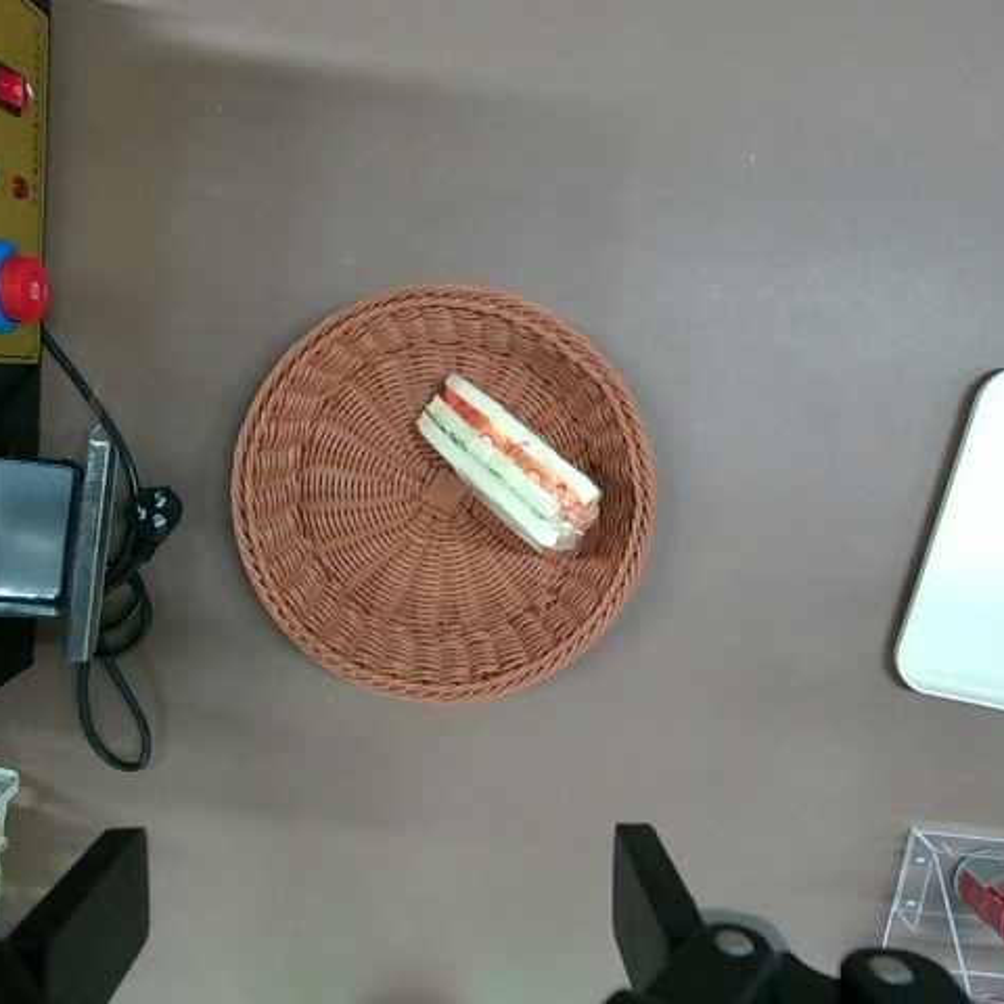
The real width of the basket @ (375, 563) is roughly 290 mm.
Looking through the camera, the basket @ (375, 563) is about 604 mm away.
